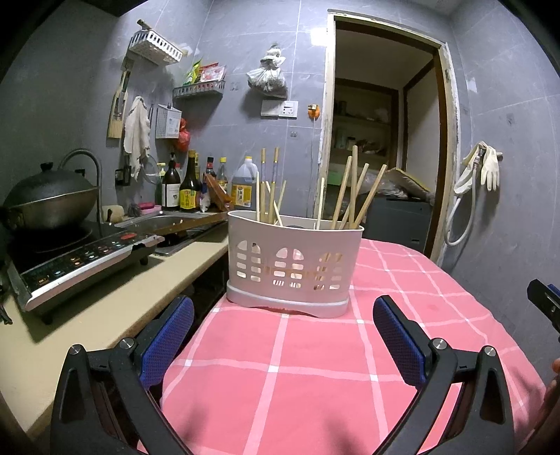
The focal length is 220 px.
which farther the spot at pixel (338, 138) vs the spot at pixel (211, 97)	The spot at pixel (338, 138).
the spot at pixel (295, 346) range from camera	22.3 centimetres.
depth reading for the spot at pixel (260, 145)	95.0 centimetres.
the spot at pixel (138, 314) depth (from camera)	22.8 centimetres.
the spot at pixel (215, 75) observed depth	80.8 centimetres.
the spot at pixel (390, 173) depth value	133.9 centimetres.
